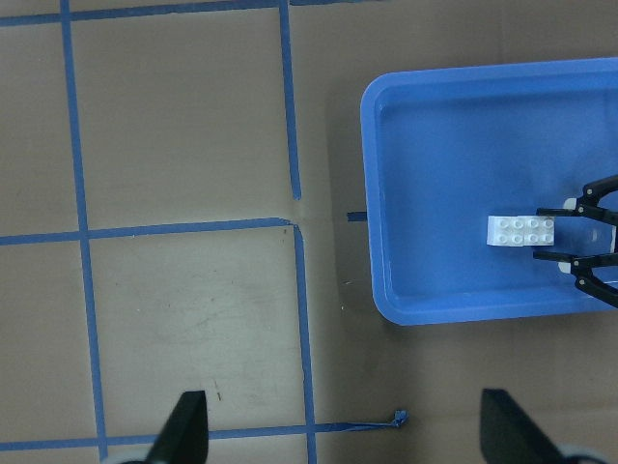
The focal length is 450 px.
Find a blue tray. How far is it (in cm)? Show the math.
Position in the image: (466, 144)
Edges: (487, 67), (504, 317)
Apparent span = √((504 − 487)² + (317 − 67)²) = 251 px
Actual span ≈ 26.2 cm
Distance from the camera = focal length × actual span / apparent span = 450 × 26.2 / 251 = 47.0 cm
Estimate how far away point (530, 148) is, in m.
0.497
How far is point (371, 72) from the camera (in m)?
0.495
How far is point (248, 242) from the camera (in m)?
0.505
